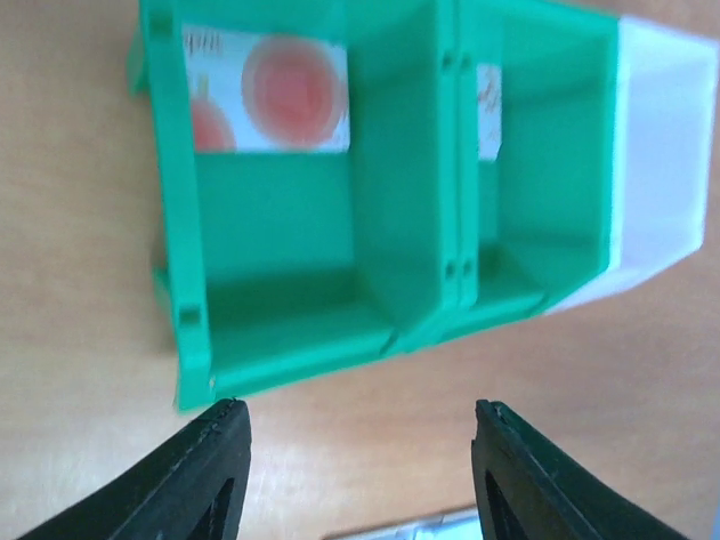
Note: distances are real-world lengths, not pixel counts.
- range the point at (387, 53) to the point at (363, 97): 3 centimetres.
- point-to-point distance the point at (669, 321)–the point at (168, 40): 54 centimetres.
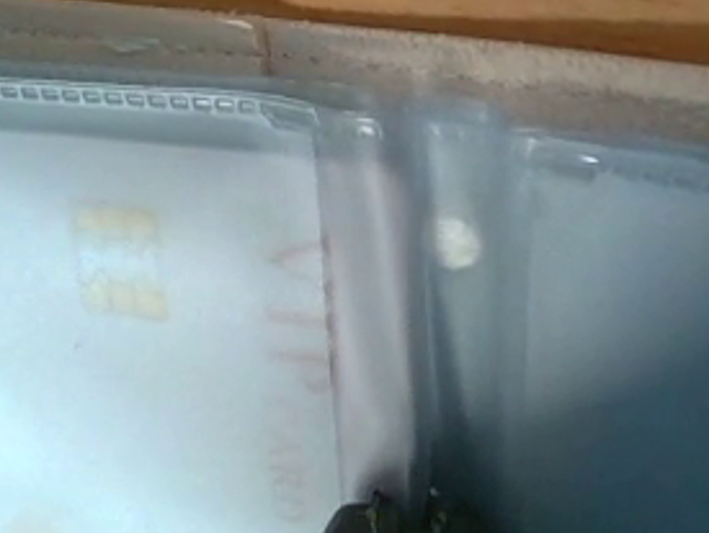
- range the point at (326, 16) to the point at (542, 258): 3 centimetres.
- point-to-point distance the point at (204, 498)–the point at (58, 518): 2 centimetres.
